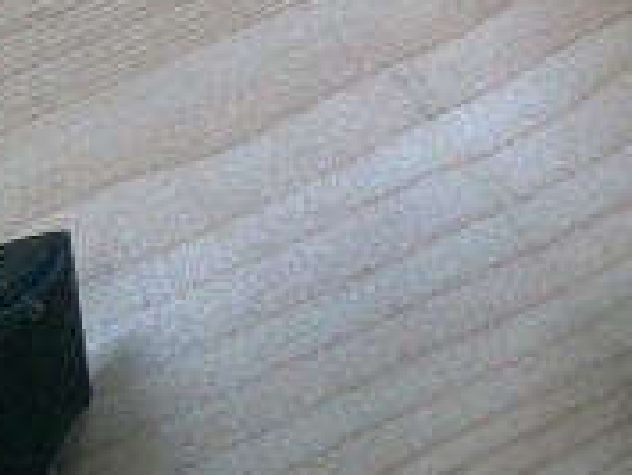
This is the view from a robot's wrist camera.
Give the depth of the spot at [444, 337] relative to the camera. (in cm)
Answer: Approximately 10.2 cm
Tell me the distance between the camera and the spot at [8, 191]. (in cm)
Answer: Approximately 11.4 cm
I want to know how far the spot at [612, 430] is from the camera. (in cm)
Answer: Approximately 9.6 cm
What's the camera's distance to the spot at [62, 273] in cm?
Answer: Approximately 8.3 cm
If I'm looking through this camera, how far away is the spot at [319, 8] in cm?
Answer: Approximately 13.0 cm
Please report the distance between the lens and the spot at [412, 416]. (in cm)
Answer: Approximately 9.7 cm
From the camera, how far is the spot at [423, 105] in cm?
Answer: Approximately 12.1 cm
